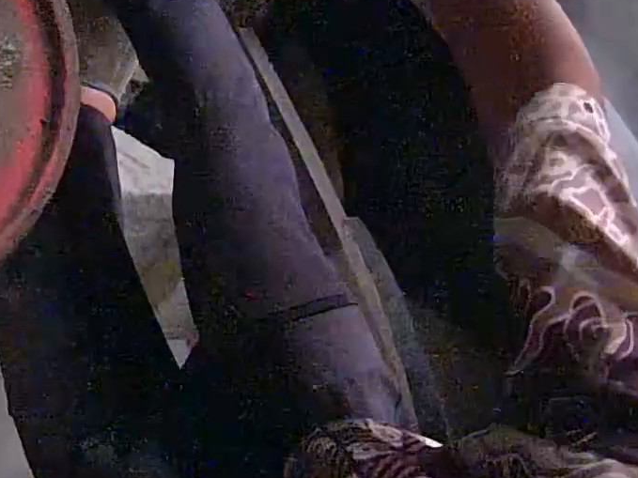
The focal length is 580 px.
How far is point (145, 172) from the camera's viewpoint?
1.541 feet

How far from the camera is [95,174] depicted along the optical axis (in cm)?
48.7

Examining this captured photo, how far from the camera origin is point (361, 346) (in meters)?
0.445

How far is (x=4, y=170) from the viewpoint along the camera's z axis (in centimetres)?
36.7
